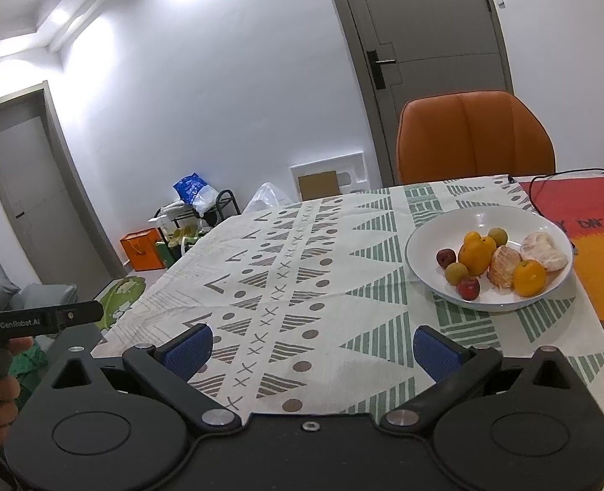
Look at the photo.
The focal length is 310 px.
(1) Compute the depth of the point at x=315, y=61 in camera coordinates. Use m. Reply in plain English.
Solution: I'd say 1.56 meters.
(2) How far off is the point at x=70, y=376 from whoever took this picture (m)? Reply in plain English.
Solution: Depth: 0.07 meters.
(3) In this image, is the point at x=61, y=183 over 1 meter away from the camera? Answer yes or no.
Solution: Yes
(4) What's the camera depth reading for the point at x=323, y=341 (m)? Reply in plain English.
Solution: Maybe 0.32 meters.
